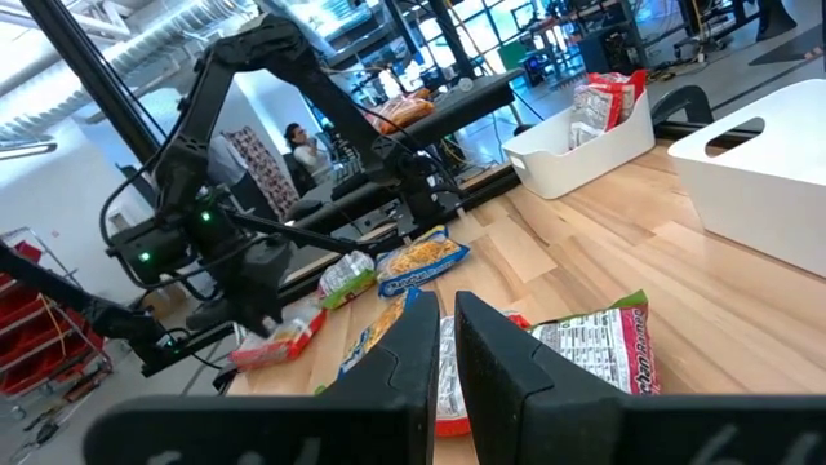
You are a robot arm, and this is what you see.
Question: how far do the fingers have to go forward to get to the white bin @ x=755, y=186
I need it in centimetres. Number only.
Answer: 19.6

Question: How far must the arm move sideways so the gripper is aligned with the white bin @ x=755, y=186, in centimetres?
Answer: right by 23.7

